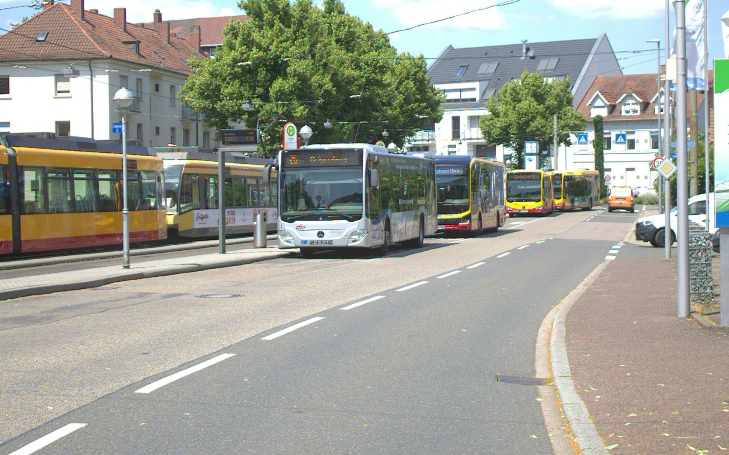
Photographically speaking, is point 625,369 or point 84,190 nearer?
point 625,369

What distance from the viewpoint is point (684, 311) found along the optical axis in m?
19.1

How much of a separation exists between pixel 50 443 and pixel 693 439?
414 cm

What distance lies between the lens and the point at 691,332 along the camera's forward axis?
16.4m

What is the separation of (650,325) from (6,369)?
309 inches

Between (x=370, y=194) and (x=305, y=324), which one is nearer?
(x=305, y=324)

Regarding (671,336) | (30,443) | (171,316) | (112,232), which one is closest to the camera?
(30,443)

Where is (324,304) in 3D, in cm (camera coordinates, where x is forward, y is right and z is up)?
(2140, -60, -114)

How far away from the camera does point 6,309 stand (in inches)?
783

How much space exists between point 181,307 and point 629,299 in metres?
6.99

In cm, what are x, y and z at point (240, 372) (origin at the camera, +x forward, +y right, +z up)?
(1295, -112, -130)

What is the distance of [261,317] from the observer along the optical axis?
744 inches

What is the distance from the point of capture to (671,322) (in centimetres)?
1762

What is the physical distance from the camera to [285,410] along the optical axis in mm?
10607

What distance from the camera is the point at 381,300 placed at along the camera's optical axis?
2233 centimetres

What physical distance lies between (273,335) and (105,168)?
26.2 metres

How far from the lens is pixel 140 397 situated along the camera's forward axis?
11159mm

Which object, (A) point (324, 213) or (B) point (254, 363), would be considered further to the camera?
(A) point (324, 213)

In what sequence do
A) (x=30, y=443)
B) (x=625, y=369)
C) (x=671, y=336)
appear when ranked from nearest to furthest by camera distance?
(x=30, y=443) < (x=625, y=369) < (x=671, y=336)

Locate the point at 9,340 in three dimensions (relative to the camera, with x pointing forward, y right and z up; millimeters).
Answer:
(15402, -3818, -1204)

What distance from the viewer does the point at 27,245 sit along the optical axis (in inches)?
1431

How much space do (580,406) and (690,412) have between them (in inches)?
37.8

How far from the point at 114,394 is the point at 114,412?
92 cm
